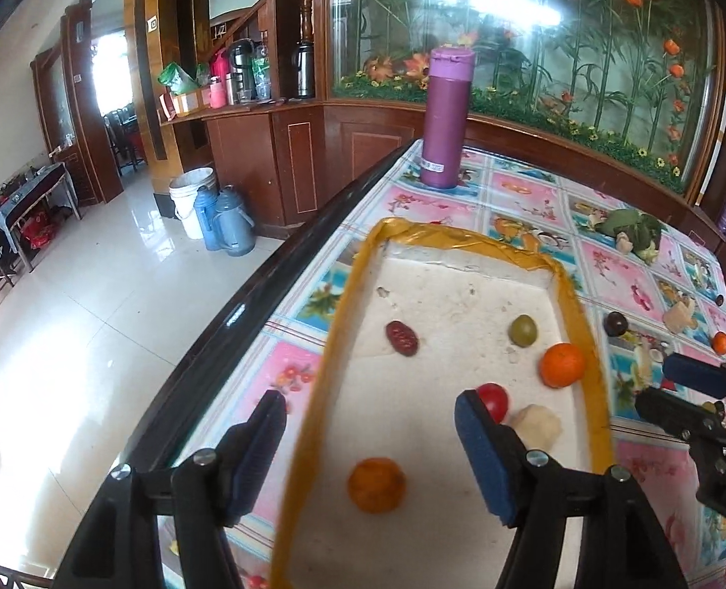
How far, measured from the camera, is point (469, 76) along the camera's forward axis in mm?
326

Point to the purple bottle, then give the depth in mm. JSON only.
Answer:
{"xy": [446, 118], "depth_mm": 372}

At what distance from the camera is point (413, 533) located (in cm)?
13.5

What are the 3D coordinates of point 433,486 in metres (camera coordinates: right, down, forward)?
(0.042, 0.114, 0.156)

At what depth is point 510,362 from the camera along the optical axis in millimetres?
221

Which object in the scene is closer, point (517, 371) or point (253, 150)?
point (517, 371)

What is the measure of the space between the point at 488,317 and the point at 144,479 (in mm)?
261

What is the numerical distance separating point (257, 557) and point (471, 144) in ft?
4.460

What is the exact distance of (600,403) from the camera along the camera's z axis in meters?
0.156

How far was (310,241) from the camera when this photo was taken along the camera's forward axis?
0.328 metres

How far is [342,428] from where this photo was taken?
18.2 centimetres

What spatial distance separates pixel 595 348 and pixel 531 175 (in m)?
0.419

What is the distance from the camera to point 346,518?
0.463ft

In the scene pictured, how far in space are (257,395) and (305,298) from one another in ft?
0.321

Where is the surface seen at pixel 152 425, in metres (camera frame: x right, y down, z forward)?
(-0.156, 0.093, 0.174)

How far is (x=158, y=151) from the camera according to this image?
1.557 meters

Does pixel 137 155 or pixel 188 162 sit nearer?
pixel 188 162

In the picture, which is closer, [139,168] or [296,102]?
[296,102]
